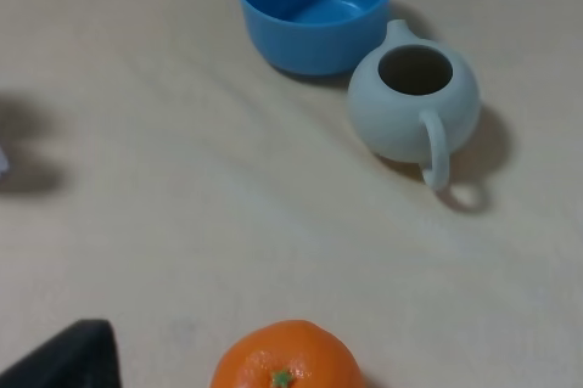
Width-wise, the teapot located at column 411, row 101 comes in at 86 millimeters.
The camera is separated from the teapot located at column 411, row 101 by 457 millimeters.
